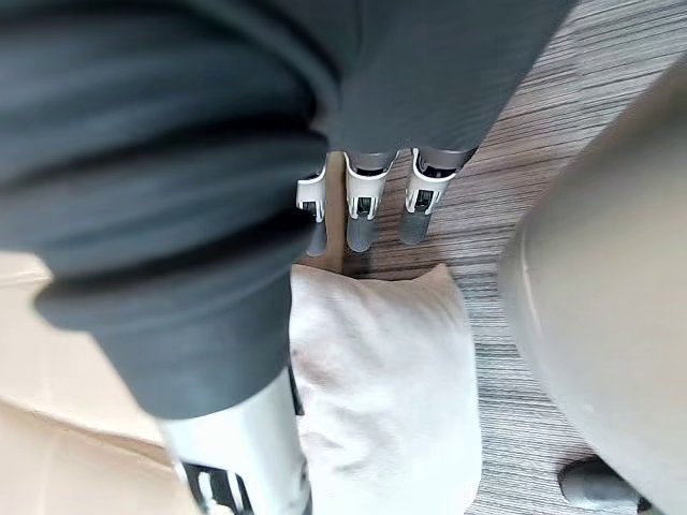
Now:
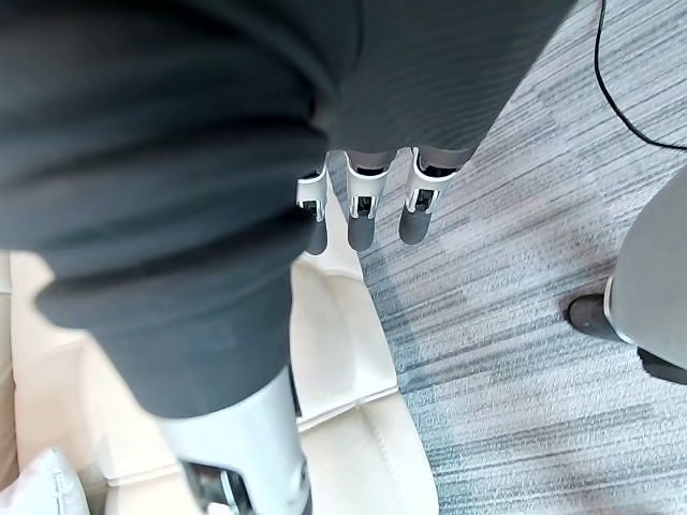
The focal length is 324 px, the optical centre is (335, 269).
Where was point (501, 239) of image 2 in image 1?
[477, 175]
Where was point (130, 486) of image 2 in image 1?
hidden
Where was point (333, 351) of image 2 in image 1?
hidden
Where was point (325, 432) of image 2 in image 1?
hidden
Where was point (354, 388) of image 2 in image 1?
hidden
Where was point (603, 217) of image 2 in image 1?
hidden
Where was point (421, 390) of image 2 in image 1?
hidden
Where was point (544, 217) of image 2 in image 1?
[524, 163]
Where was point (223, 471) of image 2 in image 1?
on the gripper
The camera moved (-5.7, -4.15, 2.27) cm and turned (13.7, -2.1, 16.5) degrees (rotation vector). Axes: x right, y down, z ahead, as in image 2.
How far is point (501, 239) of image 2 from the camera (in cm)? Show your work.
Match in image 1: (477, 175)
Lens distortion: small
With the camera's turn undone = (477, 175) rotated by (-13.7, 2.1, -16.5) degrees = (463, 217)
Disparity in x = 463 - 501 = -38 px
Pixels from centre = 463 - 335 = 128 px
Depth = (focal length * move right - pixels from centre * move ahead) / disparity = (324 * (-5.7) - 128 * 2.27) / (-38) = (-1846.8 - 290.56) / (-38) = -2137.36 / (-38) = 56.2 cm
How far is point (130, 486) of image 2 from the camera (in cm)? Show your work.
Match in image 1: hidden, so can't triangulate
Estimated depth ~ 32.8 cm
